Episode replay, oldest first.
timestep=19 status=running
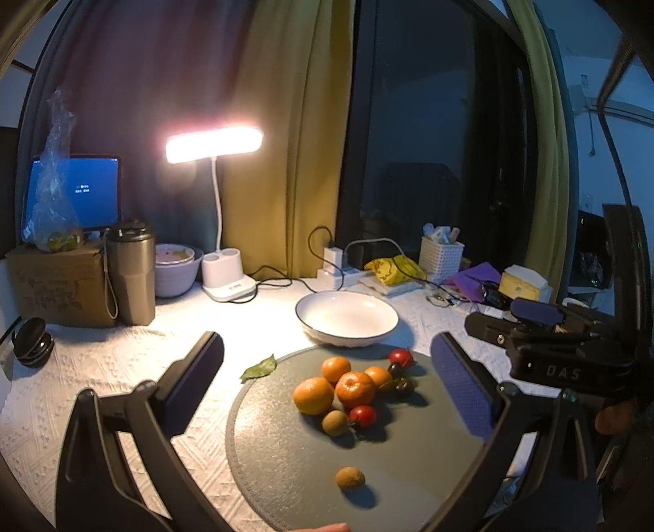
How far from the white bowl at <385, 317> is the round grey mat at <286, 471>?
Close to 32.0 cm.

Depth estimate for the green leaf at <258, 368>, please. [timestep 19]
The green leaf at <258, 368> sits about 30.0 cm away.

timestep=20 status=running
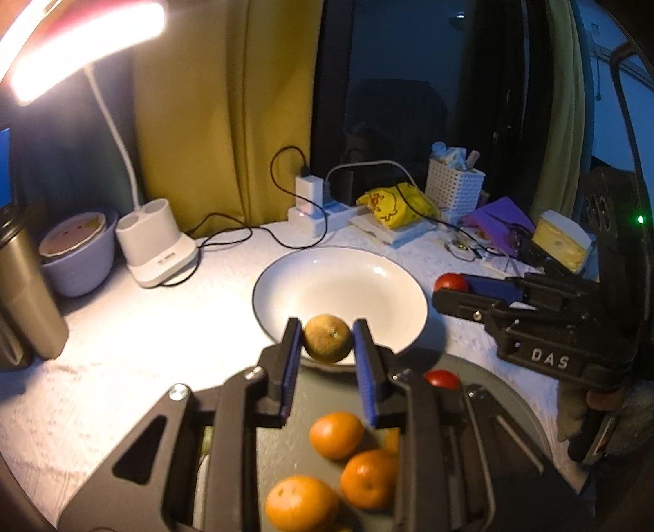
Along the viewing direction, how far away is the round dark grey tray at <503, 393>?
Looks like 17.6 cm.

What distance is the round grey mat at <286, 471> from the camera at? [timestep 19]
About 16.7 cm from the camera.

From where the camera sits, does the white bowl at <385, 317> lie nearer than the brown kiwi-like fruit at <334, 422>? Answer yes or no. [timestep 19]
no

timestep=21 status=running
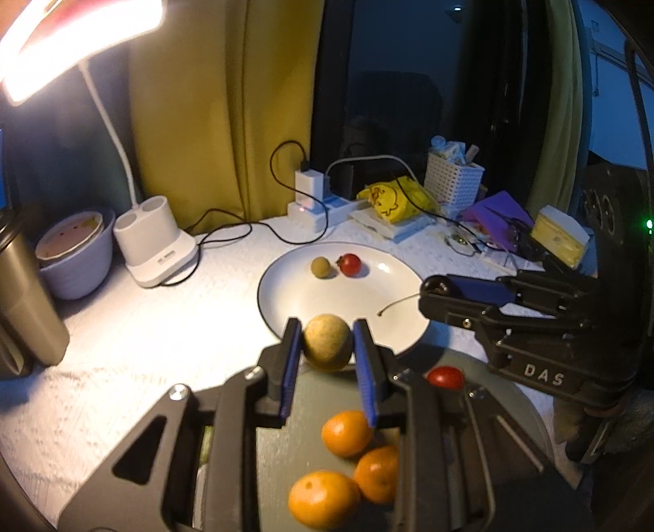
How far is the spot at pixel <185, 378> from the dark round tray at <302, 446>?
approx 11.8 cm

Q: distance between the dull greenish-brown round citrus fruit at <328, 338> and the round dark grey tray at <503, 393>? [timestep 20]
I get 21.1 cm.

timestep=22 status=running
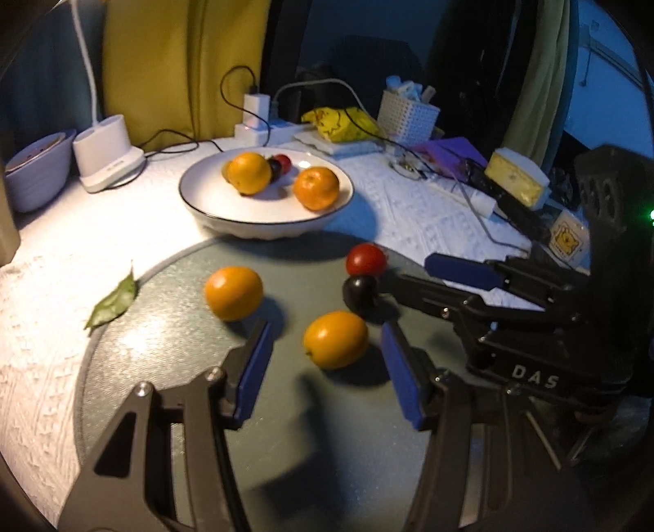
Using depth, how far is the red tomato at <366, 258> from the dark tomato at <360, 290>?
About 2.8 cm.

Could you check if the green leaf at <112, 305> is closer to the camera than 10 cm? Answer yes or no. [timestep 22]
no

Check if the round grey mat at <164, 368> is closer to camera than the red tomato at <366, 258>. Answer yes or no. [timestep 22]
yes

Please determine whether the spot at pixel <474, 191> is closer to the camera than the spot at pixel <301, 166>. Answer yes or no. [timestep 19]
no

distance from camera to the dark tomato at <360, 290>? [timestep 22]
Around 16.2 cm.

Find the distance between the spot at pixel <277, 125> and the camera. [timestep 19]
43.8 cm or so.

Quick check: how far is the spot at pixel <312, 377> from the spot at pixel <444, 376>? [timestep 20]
They're about 11.1 cm apart.

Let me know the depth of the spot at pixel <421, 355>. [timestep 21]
Its depth is about 22.2 cm.

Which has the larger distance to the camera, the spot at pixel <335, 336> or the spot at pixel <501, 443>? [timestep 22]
That would be the spot at pixel <335, 336>.

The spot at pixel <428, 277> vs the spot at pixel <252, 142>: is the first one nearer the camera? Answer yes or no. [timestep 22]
yes

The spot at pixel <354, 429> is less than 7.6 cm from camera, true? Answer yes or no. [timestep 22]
no

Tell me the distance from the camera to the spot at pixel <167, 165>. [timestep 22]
28.5 cm from the camera.

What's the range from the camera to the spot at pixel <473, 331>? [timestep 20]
About 25.0 cm from the camera.

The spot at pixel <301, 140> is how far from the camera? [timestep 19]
It's 49.2 cm away.

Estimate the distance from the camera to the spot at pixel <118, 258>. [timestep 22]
I'd say 16.2 cm.

